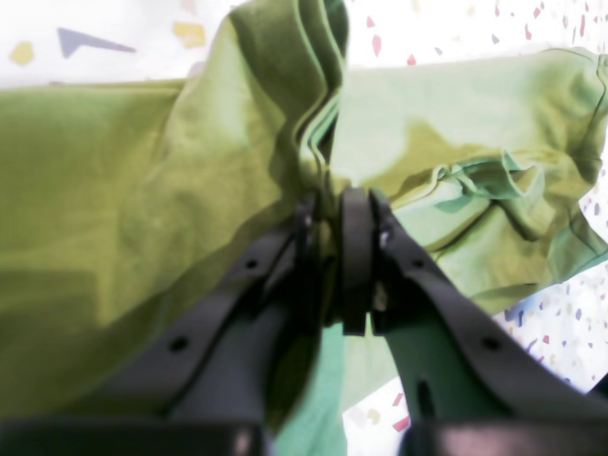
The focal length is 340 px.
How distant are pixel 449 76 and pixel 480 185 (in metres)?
0.078

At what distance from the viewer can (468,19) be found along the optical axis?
23.7 centimetres

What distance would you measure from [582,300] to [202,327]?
431mm

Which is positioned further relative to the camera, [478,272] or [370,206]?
[478,272]

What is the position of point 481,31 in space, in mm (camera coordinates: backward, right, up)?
(-241, 131, 144)

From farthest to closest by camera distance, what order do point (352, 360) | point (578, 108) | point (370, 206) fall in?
point (578, 108), point (352, 360), point (370, 206)

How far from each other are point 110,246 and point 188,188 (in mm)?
34

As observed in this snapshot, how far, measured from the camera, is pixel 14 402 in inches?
4.93

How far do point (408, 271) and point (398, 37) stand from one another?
0.184m

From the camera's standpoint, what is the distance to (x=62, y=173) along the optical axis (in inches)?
5.26

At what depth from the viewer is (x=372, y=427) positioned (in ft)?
0.714

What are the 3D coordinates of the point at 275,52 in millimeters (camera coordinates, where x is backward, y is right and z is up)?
(-134, -10, 67)

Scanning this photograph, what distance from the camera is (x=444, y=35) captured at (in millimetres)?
225

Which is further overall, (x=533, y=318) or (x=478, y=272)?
(x=533, y=318)

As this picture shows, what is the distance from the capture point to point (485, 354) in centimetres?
5.7

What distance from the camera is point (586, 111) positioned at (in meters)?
0.265

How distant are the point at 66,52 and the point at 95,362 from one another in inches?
4.37

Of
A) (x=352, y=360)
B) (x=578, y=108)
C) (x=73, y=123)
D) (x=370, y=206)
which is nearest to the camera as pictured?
(x=370, y=206)

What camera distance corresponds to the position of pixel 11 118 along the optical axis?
4.89 inches

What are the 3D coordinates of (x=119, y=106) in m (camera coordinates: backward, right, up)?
(-0.138, -0.069, 0.046)

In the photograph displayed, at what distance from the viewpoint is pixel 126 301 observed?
0.429ft

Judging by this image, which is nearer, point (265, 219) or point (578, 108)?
point (265, 219)
